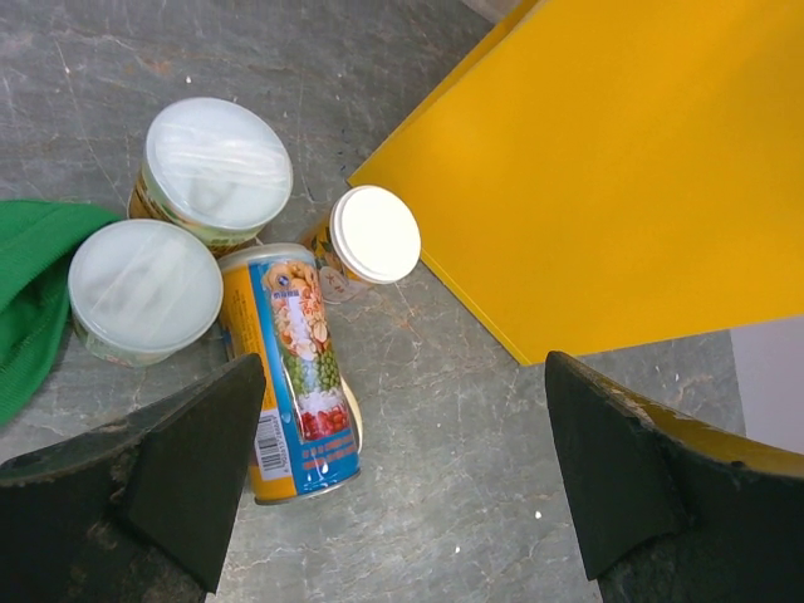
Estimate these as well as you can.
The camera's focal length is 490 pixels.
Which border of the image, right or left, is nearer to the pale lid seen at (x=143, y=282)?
left
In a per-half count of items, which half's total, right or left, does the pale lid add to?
left
